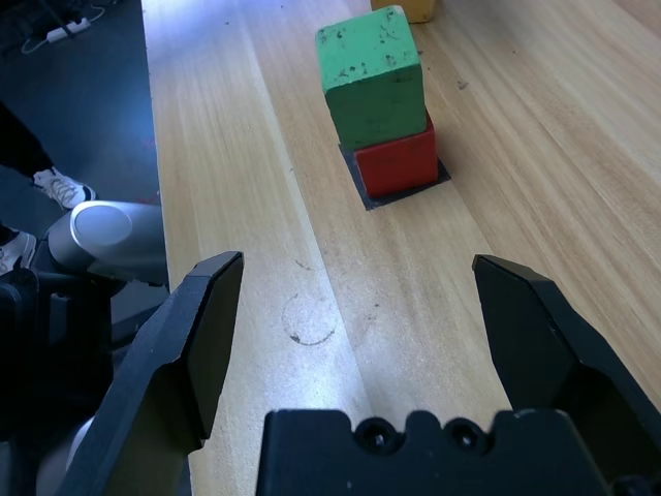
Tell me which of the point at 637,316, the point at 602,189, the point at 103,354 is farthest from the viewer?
the point at 103,354

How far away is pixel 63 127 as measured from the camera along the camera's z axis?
5.649ft

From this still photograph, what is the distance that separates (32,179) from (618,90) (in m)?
1.70

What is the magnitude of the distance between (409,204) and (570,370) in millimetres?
144

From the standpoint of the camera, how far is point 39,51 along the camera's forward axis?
217.3cm

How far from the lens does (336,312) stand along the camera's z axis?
198mm

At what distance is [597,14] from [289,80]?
19.6cm

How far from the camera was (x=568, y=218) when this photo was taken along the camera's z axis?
7.38 inches

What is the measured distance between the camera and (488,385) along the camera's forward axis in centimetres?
16.4

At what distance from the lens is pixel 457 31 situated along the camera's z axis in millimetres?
268

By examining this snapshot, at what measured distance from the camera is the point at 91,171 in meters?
1.52

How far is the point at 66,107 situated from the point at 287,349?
6.806ft

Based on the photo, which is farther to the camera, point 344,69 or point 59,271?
point 59,271

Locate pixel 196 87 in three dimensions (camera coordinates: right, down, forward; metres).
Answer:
(-0.100, -0.124, 0.316)

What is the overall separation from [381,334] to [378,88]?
10.6 cm

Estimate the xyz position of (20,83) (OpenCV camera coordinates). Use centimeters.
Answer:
(-155.3, -83.2, 205.3)

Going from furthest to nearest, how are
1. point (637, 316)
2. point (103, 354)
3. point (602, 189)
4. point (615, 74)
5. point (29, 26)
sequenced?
1. point (29, 26)
2. point (103, 354)
3. point (615, 74)
4. point (602, 189)
5. point (637, 316)

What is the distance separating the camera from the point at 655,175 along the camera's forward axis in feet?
0.61

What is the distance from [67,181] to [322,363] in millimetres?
1566

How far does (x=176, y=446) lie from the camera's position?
0.08 meters

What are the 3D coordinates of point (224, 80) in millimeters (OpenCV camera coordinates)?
(-77, -128, 311)

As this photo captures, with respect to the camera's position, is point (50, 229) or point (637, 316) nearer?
point (637, 316)
